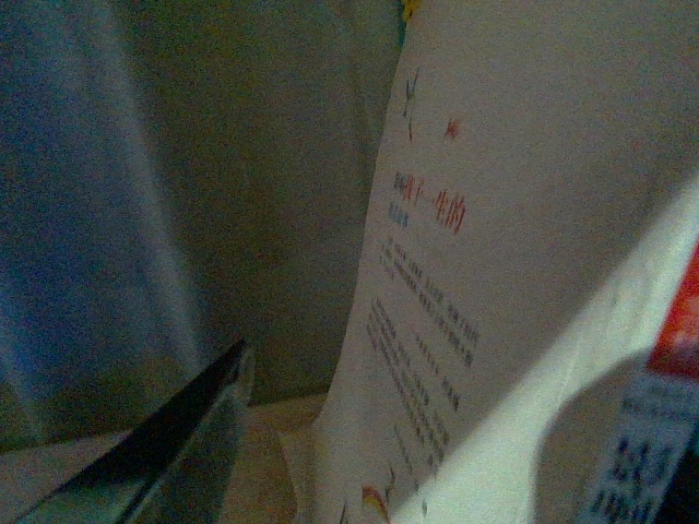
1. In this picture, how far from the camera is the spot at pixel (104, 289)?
363 millimeters or so.
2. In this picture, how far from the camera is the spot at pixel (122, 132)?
327 millimeters or so.
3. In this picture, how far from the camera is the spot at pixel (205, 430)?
81 millimeters or so.
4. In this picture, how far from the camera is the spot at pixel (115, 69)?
313 millimeters or so.
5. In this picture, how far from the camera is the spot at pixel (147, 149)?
334 millimeters or so.
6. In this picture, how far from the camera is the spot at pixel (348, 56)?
347 millimeters or so.
